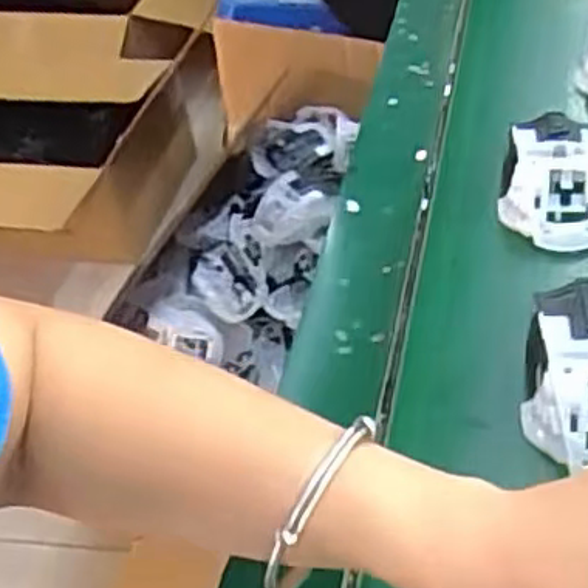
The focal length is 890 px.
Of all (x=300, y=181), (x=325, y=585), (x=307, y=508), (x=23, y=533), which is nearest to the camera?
(x=307, y=508)

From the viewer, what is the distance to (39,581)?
125.6cm

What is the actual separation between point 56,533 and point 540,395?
1.026 m

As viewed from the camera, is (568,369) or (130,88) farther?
(130,88)

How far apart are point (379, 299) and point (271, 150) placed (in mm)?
574

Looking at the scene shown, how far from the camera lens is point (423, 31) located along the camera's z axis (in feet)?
2.196

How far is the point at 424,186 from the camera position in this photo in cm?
53.5

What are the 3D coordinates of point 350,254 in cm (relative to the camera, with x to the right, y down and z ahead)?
(3.3, -2.2, 50.3)

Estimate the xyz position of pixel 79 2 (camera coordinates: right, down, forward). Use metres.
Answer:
(-0.435, -0.606, 1.999)

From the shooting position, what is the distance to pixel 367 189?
0.546m

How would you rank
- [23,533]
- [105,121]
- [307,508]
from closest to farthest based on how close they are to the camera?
[307,508] < [23,533] < [105,121]

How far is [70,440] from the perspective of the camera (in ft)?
1.104

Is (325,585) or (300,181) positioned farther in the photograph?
(300,181)

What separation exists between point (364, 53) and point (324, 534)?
2.596 ft

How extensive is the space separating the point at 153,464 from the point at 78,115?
4.786ft

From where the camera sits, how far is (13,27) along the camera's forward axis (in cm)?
190.9

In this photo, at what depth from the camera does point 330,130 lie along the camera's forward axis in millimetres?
1017

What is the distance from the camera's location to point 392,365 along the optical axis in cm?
44.5

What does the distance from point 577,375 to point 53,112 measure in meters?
1.486

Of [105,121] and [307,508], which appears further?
[105,121]

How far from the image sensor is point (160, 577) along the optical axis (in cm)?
122.5

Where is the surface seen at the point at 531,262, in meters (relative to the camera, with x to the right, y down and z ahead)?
(0.133, -0.018, 0.488)

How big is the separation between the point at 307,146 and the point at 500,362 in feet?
2.031
